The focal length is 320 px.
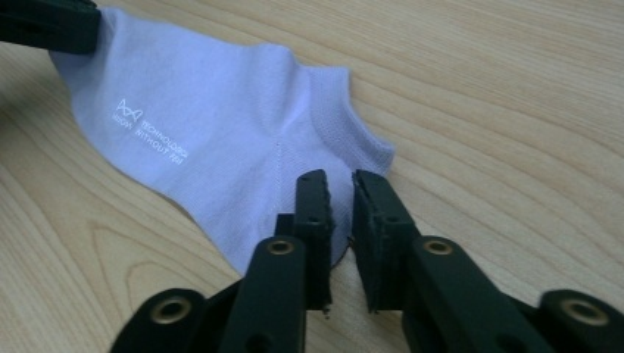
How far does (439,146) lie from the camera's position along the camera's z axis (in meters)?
0.12

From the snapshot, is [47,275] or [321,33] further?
[321,33]

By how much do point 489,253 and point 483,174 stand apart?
2.8 cm

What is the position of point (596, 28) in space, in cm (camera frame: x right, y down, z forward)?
(12.0, -6.2, 13.3)

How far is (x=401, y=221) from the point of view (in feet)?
0.24

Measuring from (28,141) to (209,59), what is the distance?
0.10 metres

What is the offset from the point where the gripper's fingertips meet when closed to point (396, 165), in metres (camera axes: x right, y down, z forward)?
(0.023, -0.013, 0.008)

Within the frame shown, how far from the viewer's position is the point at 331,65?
0.489 ft

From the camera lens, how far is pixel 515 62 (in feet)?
0.43

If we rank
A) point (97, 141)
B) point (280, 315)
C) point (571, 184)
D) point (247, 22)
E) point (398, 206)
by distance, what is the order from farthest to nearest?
point (247, 22) > point (97, 141) > point (571, 184) > point (398, 206) > point (280, 315)

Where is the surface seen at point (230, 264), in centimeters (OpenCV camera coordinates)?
(-2.7, 2.9, 10.6)

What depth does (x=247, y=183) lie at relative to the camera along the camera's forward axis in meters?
0.12

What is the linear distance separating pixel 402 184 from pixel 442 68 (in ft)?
0.19

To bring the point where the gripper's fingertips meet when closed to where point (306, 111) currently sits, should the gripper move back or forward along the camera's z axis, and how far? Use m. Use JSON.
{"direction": "forward", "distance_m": 0.019}

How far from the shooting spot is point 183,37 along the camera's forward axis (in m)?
0.16

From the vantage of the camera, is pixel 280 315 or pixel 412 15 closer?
pixel 280 315

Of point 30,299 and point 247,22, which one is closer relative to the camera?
point 30,299

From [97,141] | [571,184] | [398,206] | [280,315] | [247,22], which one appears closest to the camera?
[280,315]

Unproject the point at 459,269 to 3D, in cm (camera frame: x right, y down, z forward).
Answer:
(2.9, 1.8, 6.2)

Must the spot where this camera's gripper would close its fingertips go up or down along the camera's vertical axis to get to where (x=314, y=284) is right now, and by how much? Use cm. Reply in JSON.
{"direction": "down", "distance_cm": 1.8}

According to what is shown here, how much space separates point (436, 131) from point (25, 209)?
7.08 inches

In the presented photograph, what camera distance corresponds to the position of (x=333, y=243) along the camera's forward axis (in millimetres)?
93

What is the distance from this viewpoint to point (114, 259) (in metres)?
0.12

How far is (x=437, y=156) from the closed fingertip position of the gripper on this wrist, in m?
0.04

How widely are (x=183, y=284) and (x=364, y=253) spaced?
68 millimetres

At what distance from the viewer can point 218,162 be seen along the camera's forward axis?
5.03 inches

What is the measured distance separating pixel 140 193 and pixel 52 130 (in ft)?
0.24
